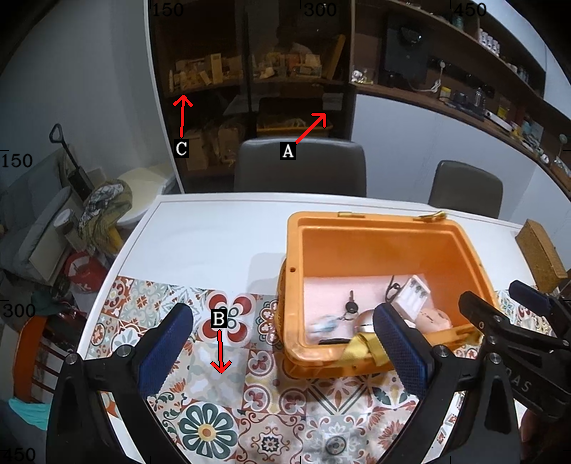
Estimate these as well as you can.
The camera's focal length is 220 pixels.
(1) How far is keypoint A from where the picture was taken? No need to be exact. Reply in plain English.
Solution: Roughly 111cm.
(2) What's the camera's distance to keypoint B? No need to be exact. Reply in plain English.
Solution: Estimated at 28cm.
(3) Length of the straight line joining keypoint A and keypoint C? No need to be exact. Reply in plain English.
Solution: The distance is about 80cm.
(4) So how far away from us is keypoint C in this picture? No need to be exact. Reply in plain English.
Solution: Depth: 87cm.
